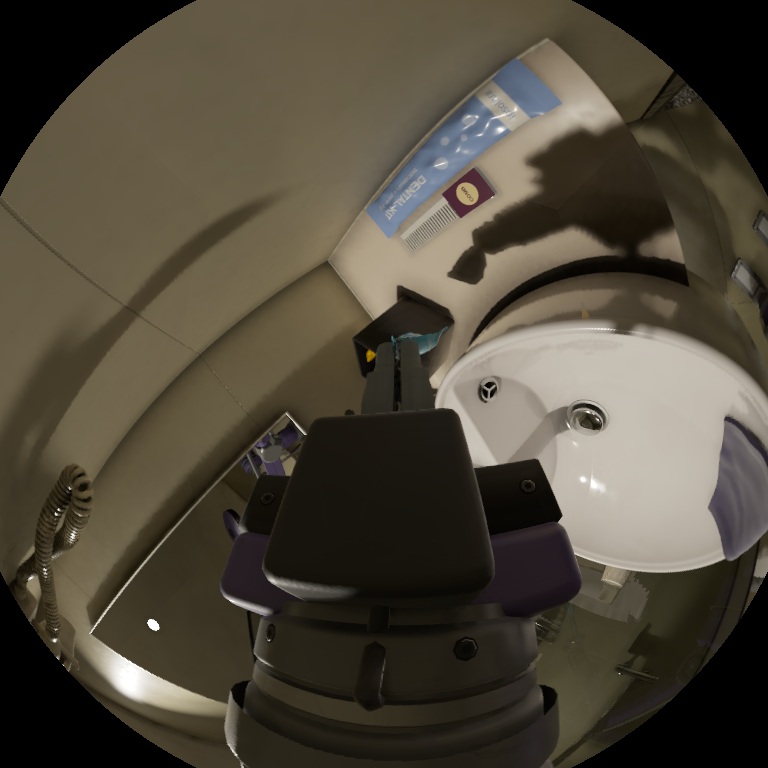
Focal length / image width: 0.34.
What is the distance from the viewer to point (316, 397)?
0.387 m

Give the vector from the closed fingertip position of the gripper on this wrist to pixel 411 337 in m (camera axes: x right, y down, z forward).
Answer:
(0.009, -0.012, 0.007)

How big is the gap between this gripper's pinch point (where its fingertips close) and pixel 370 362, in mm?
192

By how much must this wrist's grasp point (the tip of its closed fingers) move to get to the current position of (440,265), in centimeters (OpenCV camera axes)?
(5.2, -11.0, 9.0)

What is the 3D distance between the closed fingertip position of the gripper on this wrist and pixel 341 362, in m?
0.252

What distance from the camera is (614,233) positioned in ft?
0.355

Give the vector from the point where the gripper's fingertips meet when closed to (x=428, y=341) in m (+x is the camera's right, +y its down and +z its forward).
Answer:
(0.023, -0.011, 0.018)

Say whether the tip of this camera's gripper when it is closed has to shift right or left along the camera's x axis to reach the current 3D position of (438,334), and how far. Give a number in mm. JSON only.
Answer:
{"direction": "right", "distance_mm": 34}

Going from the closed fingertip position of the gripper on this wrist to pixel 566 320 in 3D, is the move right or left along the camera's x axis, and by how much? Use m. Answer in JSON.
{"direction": "right", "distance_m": 0.099}

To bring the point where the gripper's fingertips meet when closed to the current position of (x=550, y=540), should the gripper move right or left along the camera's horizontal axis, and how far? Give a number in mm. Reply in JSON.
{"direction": "right", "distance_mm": 25}

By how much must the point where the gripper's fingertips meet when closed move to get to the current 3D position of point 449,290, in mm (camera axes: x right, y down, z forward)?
(65, -87, 108)

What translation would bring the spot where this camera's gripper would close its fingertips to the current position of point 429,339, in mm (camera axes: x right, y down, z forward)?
(24, -13, 20)

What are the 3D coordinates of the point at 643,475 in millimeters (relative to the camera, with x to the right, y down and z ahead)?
(396, 140, 231)

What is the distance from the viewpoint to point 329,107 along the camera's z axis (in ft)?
0.236

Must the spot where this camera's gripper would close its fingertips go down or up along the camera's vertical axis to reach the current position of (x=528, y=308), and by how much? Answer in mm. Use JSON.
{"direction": "up", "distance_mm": 38}

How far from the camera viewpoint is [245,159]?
3.03 inches

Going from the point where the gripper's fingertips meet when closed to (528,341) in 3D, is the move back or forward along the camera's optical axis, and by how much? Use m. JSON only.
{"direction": "forward", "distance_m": 0.052}

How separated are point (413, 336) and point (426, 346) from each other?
0.012 metres

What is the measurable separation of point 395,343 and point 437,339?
5.5 cm

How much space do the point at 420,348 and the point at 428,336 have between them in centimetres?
1.4
